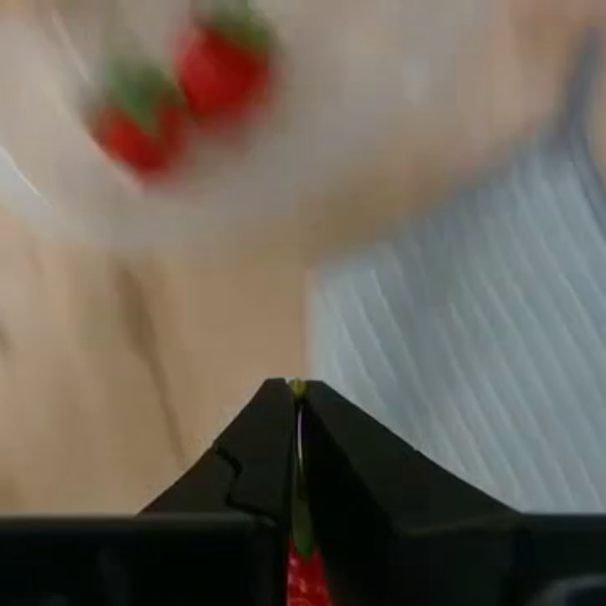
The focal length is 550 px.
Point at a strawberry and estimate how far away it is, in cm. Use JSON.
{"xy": [137, 125], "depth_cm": 20.3}
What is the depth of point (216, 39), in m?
0.190
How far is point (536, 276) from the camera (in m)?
0.199
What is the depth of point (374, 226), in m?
0.210
